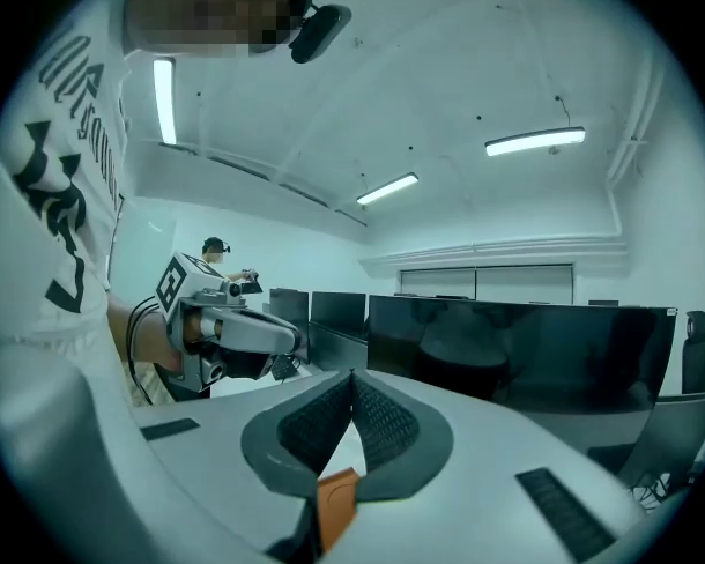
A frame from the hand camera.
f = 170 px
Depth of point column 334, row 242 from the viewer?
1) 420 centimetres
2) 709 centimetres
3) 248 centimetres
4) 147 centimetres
1
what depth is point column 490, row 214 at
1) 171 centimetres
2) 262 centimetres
2
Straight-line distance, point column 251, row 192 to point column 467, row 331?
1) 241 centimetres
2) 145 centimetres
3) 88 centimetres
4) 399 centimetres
4
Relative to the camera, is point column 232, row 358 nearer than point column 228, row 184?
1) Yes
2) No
1
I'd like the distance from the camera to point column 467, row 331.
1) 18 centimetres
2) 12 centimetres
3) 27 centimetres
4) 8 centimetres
3
